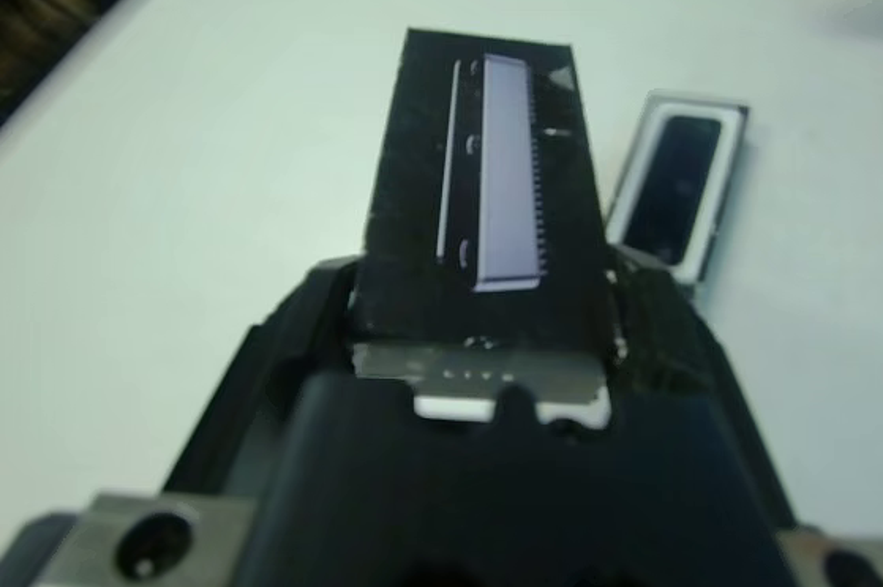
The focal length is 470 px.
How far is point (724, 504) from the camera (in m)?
0.049
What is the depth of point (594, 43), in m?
0.320
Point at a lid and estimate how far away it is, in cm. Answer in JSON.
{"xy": [482, 188], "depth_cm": 11.2}
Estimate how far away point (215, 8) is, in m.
0.464
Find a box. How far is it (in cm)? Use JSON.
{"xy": [631, 182], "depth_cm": 24.2}
